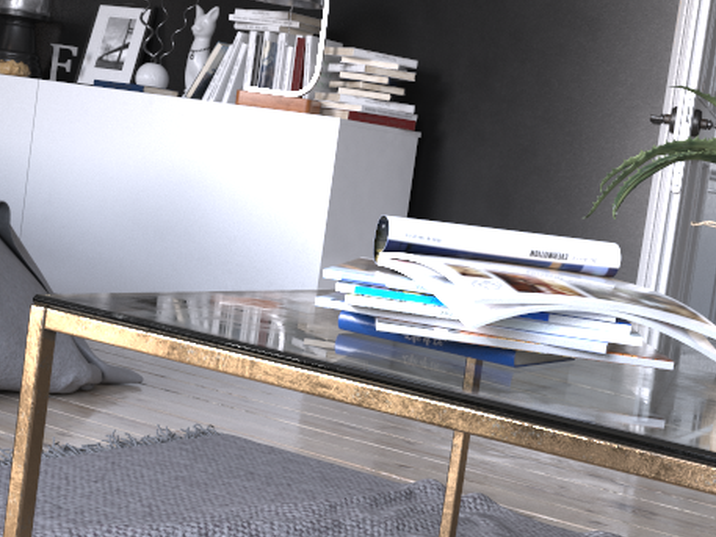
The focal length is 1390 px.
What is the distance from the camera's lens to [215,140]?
520cm

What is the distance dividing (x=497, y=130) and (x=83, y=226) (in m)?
1.67

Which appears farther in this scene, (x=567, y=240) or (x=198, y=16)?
(x=198, y=16)

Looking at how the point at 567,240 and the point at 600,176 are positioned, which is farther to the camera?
the point at 600,176

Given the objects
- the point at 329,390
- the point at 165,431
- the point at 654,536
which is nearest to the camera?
the point at 329,390

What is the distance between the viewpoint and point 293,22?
5.41 meters

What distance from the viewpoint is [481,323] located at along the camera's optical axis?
1395mm

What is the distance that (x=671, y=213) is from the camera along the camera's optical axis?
152 inches

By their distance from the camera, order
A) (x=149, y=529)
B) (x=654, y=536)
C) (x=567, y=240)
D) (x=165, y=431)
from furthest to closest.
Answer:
(x=165, y=431) > (x=654, y=536) > (x=149, y=529) > (x=567, y=240)

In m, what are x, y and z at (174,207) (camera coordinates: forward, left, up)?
(5.30, 0.69, 0.23)

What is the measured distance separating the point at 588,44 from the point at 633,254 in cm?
80

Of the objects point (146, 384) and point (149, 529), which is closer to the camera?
point (149, 529)

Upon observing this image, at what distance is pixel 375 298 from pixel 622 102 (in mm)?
3716

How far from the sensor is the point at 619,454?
1.20m

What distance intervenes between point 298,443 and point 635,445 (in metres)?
2.49

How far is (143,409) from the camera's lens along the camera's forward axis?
3822mm

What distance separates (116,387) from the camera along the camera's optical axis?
4.08 meters

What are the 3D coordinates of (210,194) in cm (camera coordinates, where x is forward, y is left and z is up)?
(521, 55, 27)

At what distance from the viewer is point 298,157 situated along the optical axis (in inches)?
197

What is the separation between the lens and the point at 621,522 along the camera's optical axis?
3244mm

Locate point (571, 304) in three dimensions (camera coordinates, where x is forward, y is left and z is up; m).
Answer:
(1.43, -0.22, -0.04)

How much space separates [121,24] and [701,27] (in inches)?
126

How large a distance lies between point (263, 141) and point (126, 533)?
2.68m
